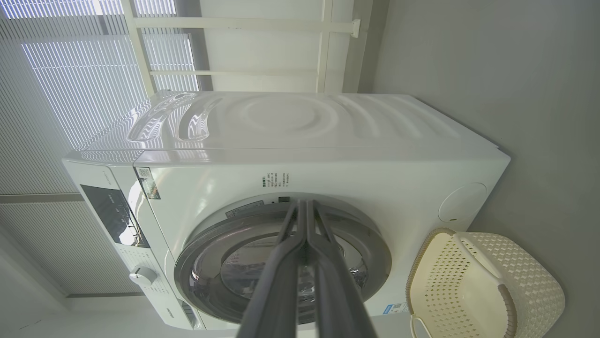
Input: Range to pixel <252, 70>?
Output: 124.0 cm
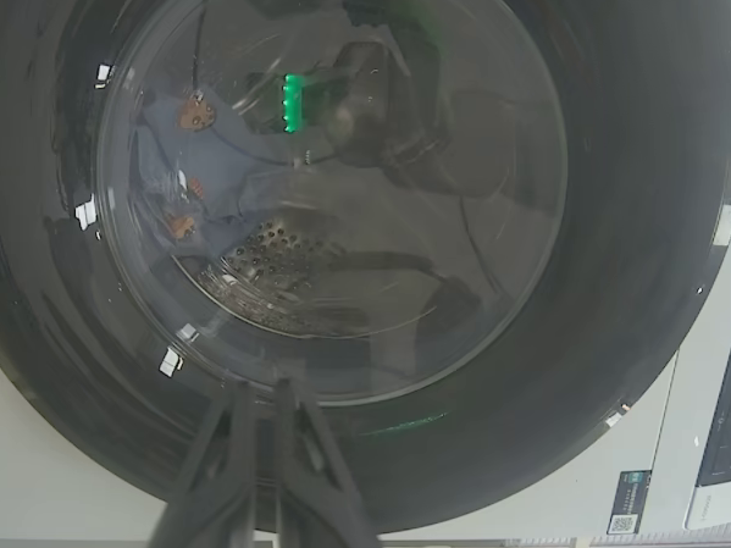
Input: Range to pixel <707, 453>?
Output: 48.6 cm
